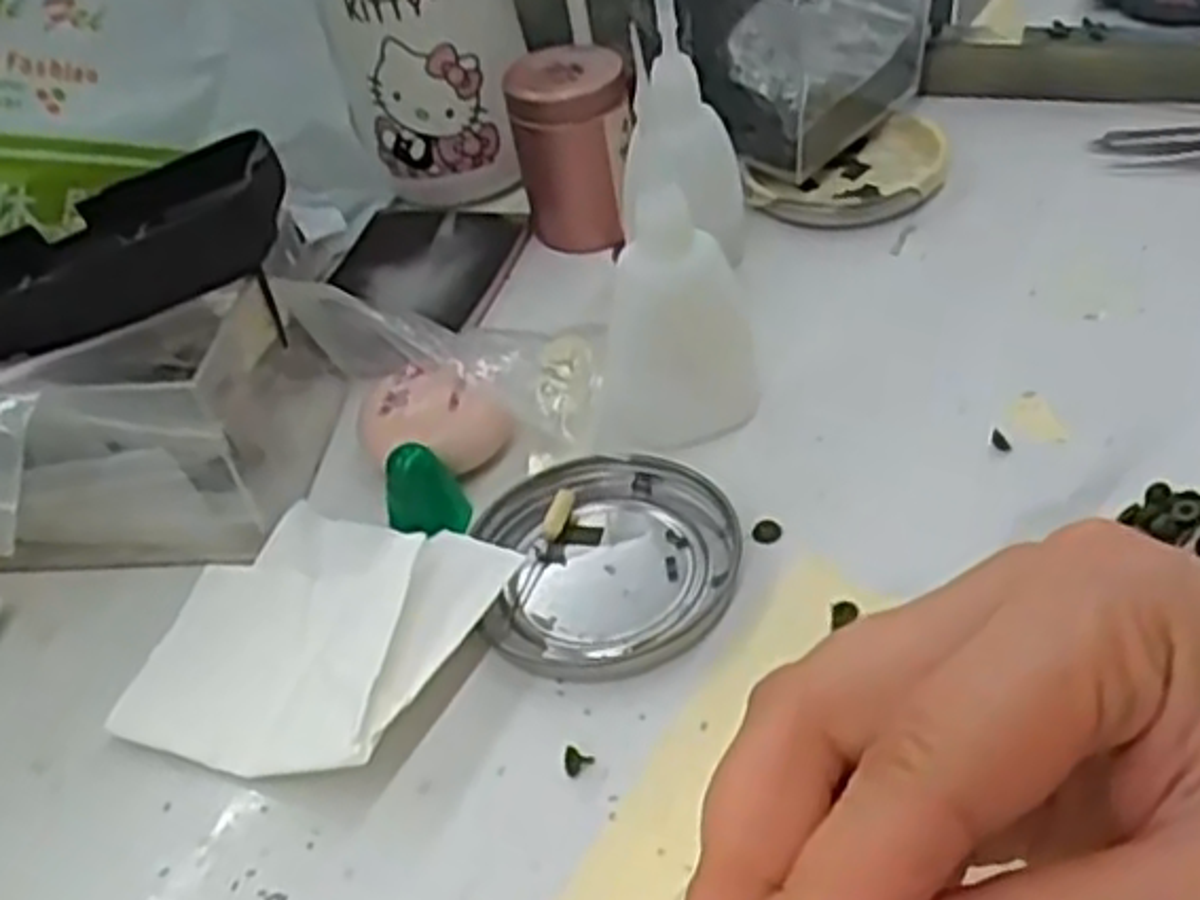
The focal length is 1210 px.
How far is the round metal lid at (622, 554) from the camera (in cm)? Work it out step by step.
Opposite edges: (469, 533), (742, 533)
Physical size ≈ 7.8 cm
Apparent size = 742 - 469 = 273 px
Depth = focal length * physical size / apparent size = 1210 * 7.8 / 273 = 34.6 cm
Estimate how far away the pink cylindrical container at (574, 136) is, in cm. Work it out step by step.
Opposite edges: (565, 44), (583, 253)
Physical size ≈ 7.9 cm
Apparent size = sqrt((583 - 565)^2 + (253 - 44)^2) = 210 px
Depth = focal length * physical size / apparent size = 1210 * 7.9 / 210 = 45.5 cm
